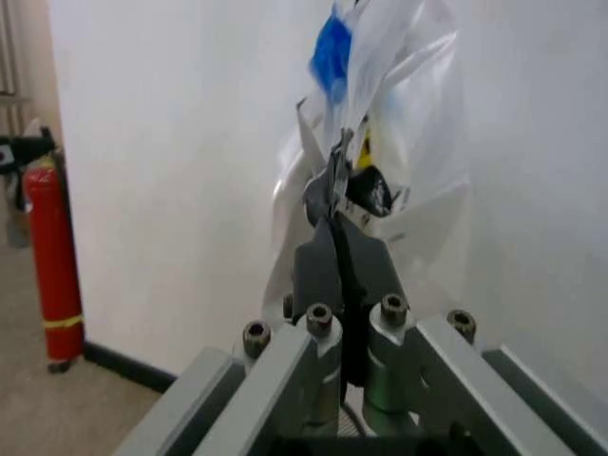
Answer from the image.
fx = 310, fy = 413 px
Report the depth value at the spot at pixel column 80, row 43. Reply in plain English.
Maybe 0.733 metres.
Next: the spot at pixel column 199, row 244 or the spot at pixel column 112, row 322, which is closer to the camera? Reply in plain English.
Closer: the spot at pixel column 199, row 244
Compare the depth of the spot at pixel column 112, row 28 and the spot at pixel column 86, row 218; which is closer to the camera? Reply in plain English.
The spot at pixel column 112, row 28, it seems.
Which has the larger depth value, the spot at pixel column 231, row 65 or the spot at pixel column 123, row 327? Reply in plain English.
Farther: the spot at pixel column 123, row 327
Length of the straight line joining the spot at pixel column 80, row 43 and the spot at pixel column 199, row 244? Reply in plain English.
Just about 0.474 metres.
